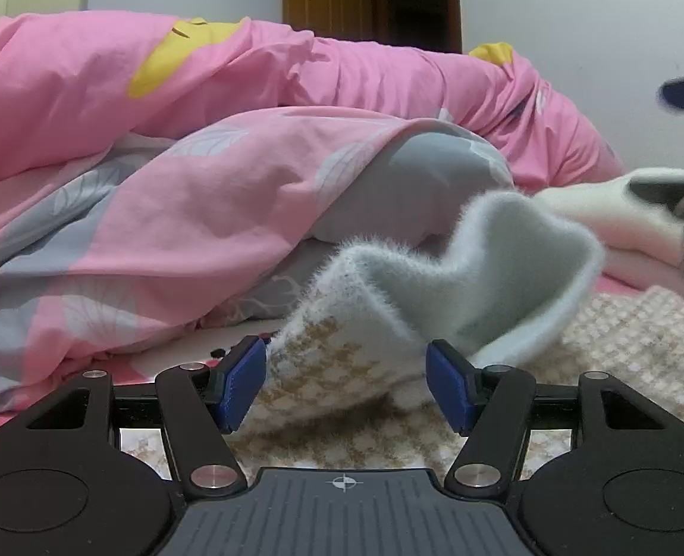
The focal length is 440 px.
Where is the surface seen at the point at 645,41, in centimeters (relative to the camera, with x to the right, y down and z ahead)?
(97.3, -73.2, 102.9)

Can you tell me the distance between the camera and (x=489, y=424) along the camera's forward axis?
77 millimetres

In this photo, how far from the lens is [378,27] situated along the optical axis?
2.363 meters

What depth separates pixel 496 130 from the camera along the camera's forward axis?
0.574 meters

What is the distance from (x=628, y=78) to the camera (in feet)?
3.714

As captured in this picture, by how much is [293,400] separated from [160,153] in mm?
230

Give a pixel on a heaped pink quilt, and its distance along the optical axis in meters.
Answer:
(65, 90), 0.238 meters

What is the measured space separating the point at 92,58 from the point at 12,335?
195 mm

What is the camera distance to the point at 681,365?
19.1cm

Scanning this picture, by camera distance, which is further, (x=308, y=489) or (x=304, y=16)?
(x=304, y=16)

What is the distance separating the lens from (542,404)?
8.9cm

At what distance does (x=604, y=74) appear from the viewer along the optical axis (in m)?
1.208

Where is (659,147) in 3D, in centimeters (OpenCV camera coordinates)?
(100.6, -39.0, 110.5)

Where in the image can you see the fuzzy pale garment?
[470,280]

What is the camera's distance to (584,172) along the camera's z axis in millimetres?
594

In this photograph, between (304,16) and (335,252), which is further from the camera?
(304,16)

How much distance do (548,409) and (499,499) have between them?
0.037m

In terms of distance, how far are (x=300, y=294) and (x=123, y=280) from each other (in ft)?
0.449
